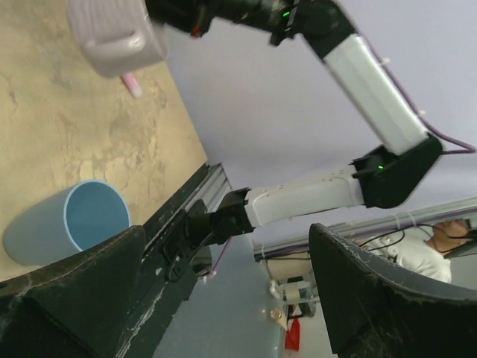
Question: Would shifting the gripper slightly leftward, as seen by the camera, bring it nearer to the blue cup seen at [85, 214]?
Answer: yes

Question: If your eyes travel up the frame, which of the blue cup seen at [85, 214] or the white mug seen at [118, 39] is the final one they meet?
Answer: the white mug

